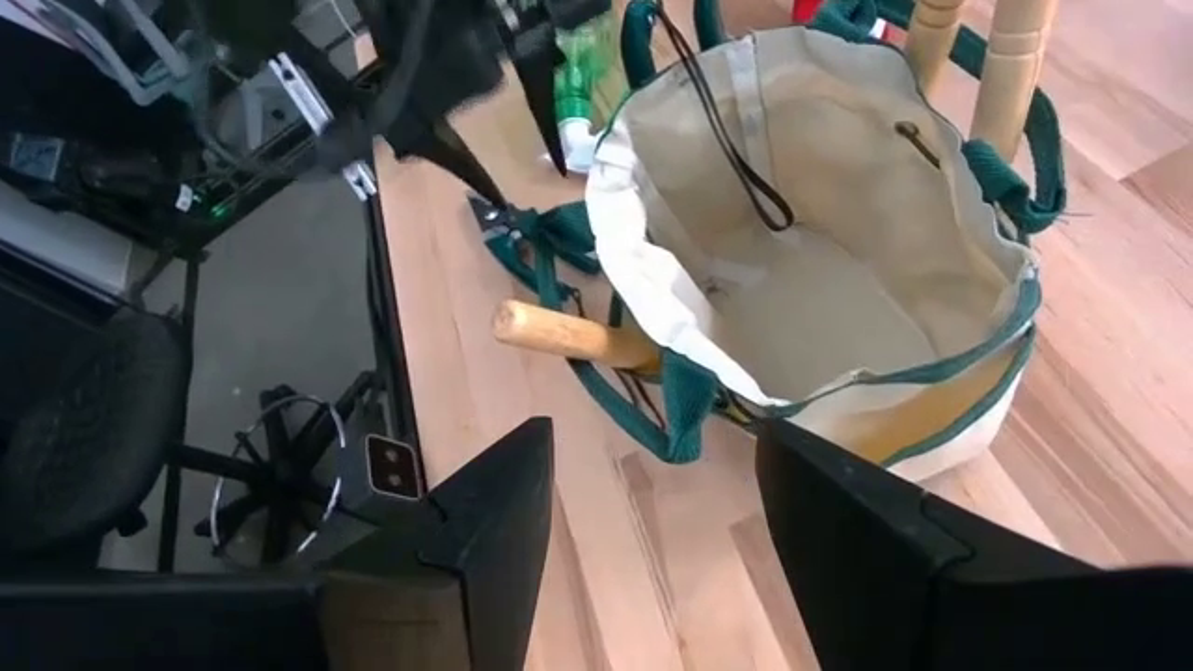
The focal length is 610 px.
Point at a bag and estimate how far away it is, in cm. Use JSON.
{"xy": [839, 323], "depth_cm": 34.6}
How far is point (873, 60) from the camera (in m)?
0.240
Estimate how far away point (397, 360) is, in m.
0.491
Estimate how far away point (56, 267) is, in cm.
241.5
